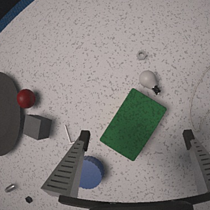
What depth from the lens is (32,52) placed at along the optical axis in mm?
306

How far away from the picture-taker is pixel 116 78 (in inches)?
10.44

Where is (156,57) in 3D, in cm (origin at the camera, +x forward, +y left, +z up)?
(25.4, -9.4, 8.6)

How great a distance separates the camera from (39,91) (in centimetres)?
29.3

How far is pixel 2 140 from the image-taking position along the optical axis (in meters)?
0.299

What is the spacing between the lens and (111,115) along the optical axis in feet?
0.862

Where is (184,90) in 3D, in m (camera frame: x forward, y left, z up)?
(0.241, -0.142, 0.023)

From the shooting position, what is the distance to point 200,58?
237 mm

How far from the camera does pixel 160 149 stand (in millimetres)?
243

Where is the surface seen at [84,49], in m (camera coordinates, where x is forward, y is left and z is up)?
(0.281, 0.043, 0.110)

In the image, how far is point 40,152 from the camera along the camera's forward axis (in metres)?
0.285

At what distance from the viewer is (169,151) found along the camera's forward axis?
239mm
